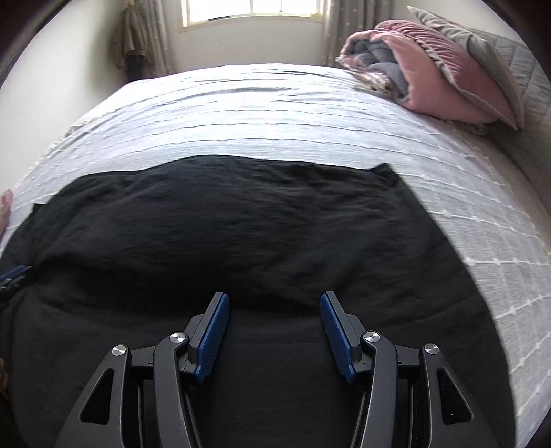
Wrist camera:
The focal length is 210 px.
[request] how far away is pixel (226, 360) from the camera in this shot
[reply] About 98mm
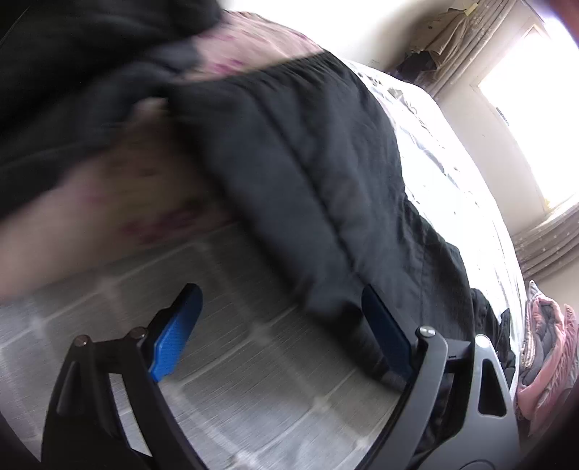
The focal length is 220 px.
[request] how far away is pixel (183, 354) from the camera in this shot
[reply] About 103mm
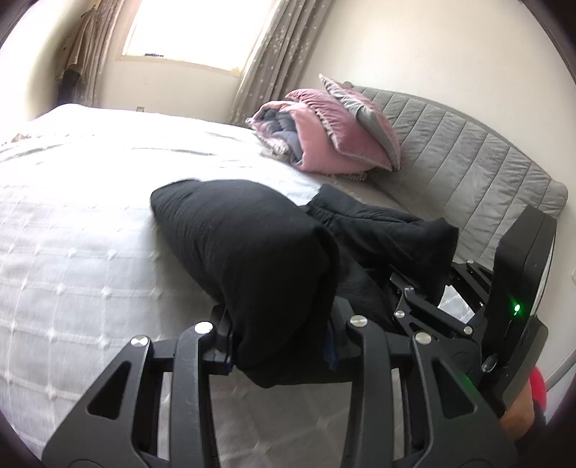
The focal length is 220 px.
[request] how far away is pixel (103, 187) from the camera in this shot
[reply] About 387mm
